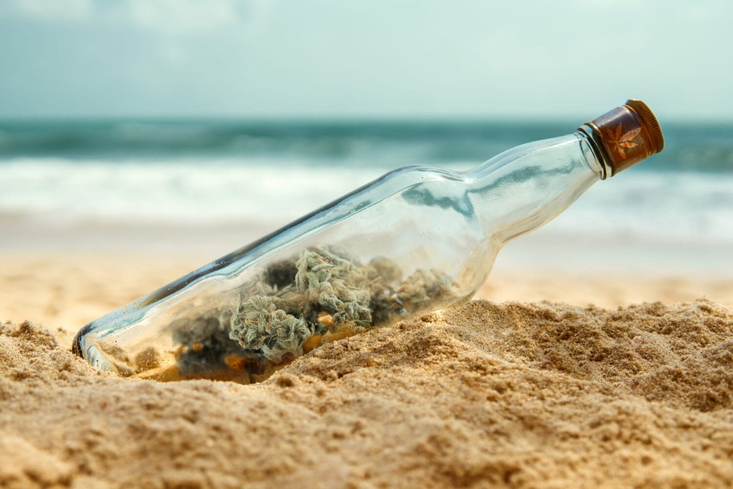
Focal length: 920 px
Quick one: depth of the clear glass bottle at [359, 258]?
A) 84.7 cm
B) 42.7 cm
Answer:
B)
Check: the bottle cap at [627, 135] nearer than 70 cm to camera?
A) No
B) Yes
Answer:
B)
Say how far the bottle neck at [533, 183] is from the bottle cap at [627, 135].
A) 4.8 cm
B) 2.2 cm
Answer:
A)
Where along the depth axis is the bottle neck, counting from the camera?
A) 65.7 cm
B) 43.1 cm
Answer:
B)
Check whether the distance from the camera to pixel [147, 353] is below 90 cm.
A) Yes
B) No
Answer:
A)
